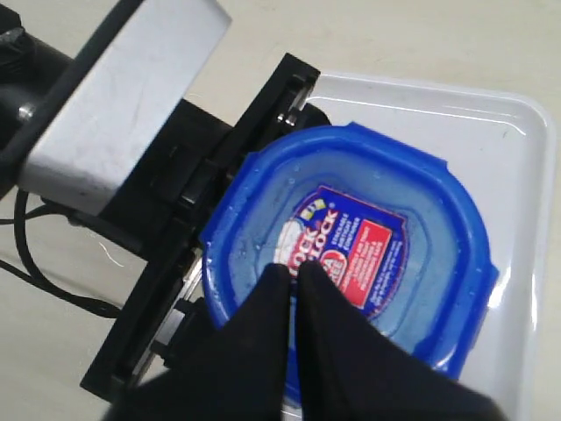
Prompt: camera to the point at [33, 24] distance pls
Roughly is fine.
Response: 39 cm or so.

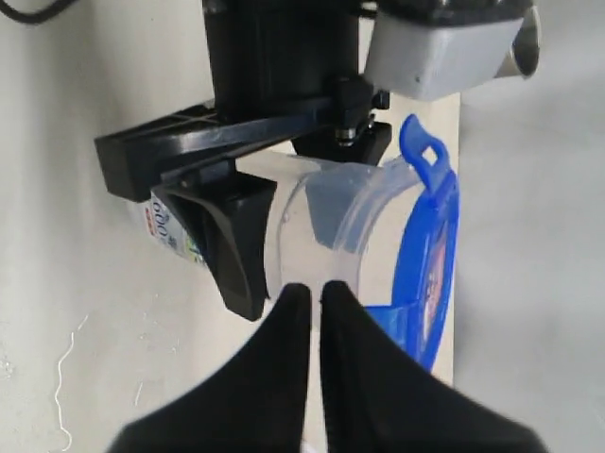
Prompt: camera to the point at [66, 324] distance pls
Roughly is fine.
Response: 27 cm or so.

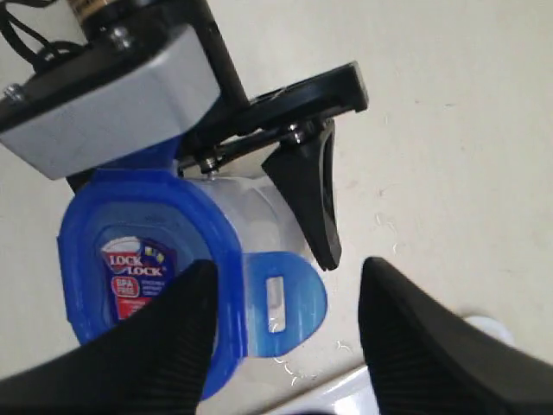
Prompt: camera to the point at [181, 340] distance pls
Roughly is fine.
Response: 8 cm or so.

